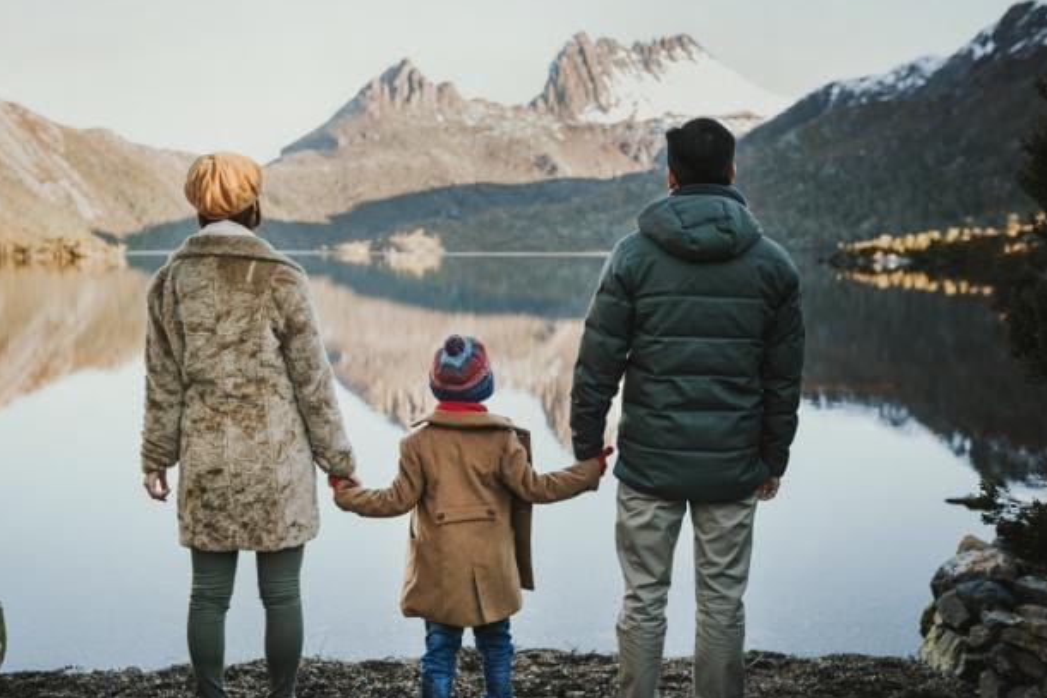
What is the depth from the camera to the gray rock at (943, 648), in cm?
722.7
